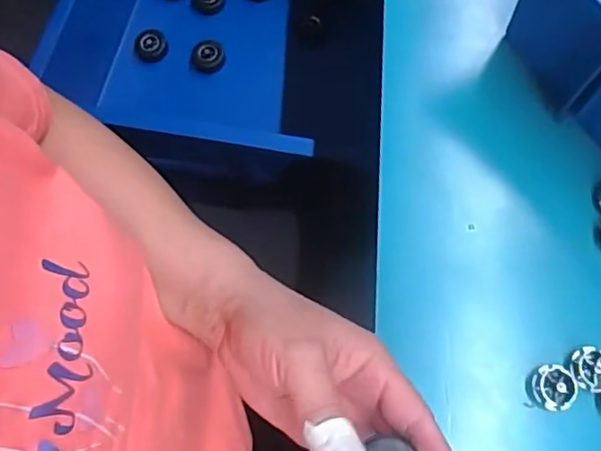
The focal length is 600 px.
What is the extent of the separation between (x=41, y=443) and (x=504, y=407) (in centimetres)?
25.0

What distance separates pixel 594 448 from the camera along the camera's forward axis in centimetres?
34.2

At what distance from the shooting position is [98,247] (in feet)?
0.951

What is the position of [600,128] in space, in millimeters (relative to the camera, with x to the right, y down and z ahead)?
(197, -64, 386)

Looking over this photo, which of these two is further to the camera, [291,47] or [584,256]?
[291,47]

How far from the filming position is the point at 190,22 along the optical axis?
74.5 centimetres

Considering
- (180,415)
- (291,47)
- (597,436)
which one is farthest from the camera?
(291,47)

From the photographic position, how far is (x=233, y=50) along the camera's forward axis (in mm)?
729

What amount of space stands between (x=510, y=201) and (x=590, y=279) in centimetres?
7.0

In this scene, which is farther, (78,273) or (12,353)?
(78,273)

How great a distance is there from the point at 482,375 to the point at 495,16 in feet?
0.841

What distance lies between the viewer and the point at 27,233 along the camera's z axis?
0.257 meters

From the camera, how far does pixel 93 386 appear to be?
0.273 m

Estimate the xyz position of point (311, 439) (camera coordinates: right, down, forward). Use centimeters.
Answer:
(0.5, 10.0, 28.1)

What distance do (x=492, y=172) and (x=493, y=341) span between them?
0.117 metres

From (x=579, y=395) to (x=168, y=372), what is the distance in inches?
9.60

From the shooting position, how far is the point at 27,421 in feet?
0.781

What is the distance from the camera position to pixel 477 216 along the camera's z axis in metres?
0.392

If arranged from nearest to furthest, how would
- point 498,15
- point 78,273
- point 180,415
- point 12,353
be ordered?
point 12,353 < point 78,273 < point 180,415 < point 498,15

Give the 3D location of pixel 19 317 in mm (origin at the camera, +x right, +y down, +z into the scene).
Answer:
(-113, 37, 244)

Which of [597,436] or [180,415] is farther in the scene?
[180,415]

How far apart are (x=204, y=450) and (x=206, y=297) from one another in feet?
0.426

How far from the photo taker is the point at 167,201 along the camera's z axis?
37.1 centimetres
